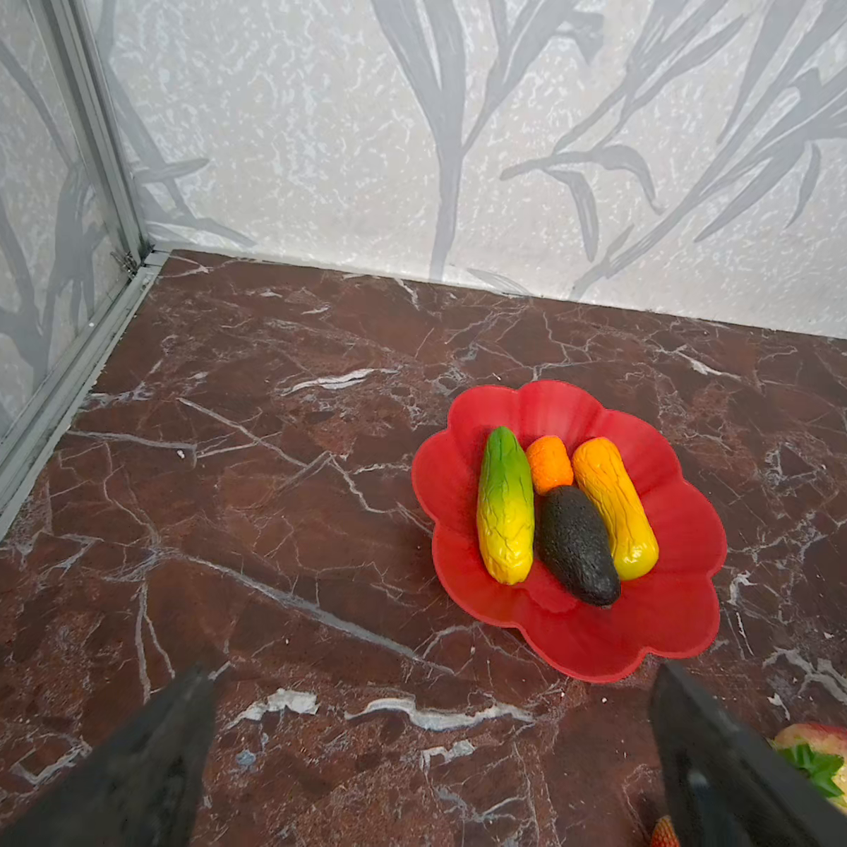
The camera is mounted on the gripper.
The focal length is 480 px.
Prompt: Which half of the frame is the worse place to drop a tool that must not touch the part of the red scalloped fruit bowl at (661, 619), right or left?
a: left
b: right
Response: b

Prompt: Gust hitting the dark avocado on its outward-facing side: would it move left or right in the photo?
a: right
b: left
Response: b

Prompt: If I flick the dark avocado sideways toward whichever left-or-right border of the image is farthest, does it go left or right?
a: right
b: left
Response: b

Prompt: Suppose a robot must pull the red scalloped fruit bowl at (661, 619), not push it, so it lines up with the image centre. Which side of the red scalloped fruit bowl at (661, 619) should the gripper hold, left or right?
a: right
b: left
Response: b

